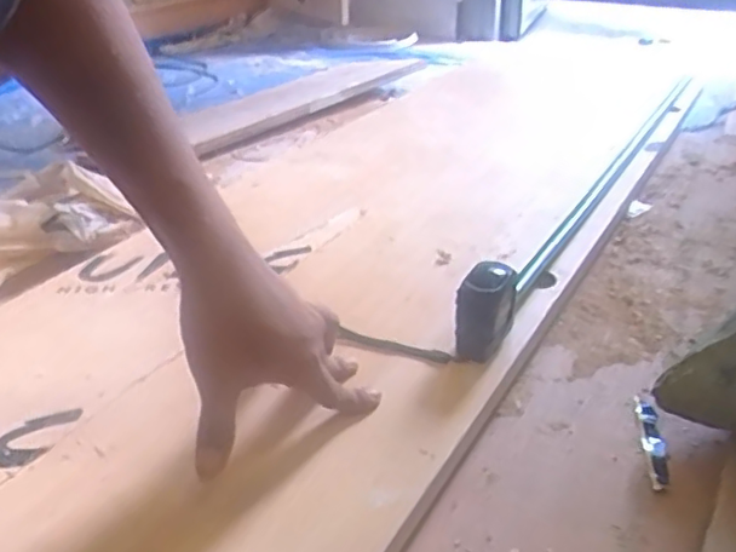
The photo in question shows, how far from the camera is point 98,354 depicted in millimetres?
598

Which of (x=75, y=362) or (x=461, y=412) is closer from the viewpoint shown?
(x=461, y=412)

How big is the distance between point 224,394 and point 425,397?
0.161 m

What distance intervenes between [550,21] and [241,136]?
1656 millimetres

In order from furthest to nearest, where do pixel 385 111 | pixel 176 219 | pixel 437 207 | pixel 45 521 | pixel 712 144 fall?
pixel 385 111 > pixel 712 144 > pixel 437 207 > pixel 45 521 > pixel 176 219

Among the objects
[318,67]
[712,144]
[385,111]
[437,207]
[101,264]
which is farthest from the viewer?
[318,67]

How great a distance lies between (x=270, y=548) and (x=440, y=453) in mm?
127

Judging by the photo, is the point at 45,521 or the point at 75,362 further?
the point at 75,362

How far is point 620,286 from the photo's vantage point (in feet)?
2.334

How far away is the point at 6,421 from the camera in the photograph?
52.4cm

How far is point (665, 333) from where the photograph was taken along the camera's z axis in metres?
0.641

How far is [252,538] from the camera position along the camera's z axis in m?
0.425

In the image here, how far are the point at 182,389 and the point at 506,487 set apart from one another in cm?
24.1

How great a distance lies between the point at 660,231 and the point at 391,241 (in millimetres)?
301

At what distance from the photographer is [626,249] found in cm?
78.0

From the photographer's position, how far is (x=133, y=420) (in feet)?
1.678

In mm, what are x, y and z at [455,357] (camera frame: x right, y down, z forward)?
(69, 64, 573)

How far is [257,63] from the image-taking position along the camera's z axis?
1.751m

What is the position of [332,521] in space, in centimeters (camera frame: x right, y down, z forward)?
(-2.1, 14.5, 43.1)

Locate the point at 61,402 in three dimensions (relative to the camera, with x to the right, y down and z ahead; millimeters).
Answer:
(-229, 94, 543)

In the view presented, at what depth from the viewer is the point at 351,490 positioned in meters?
0.453

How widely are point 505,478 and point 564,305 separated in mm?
222
